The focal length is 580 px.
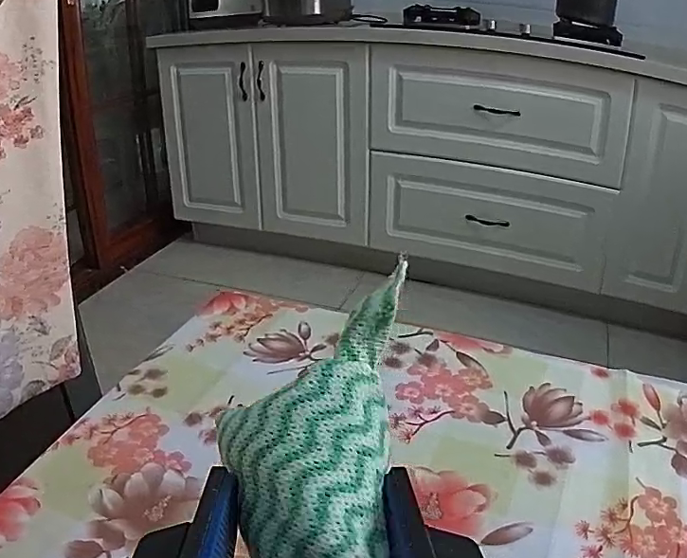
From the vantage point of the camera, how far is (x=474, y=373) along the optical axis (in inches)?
17.28

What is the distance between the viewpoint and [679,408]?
39.3cm

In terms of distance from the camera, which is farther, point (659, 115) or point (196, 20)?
point (196, 20)

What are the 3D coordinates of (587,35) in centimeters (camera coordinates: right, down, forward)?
(72.0, -73.2, 151.9)

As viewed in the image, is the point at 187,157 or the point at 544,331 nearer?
the point at 544,331

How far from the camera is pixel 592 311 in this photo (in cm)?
166.0

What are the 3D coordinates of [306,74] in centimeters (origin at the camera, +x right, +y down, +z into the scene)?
(-10.4, -61.8, 168.5)

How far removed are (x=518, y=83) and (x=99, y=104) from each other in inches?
56.34

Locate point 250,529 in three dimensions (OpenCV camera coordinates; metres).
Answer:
(-0.018, 0.048, 0.105)

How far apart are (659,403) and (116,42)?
2.12 m

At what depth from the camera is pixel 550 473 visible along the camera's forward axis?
0.34 m

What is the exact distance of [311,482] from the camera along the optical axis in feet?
0.34

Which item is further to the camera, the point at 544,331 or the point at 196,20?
the point at 196,20

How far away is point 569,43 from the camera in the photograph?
1.42 meters

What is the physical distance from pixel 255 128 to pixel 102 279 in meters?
0.75

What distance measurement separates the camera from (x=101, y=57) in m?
1.90

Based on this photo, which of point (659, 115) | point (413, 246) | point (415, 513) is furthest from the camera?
point (413, 246)

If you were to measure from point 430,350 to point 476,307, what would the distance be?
51.75 inches

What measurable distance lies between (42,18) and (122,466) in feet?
1.80

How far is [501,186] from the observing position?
1605 mm

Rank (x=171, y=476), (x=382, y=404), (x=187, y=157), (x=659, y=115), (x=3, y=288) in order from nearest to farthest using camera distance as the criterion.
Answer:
1. (x=382, y=404)
2. (x=171, y=476)
3. (x=3, y=288)
4. (x=659, y=115)
5. (x=187, y=157)

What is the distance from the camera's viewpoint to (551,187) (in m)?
1.55

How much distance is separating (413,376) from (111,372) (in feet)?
4.06
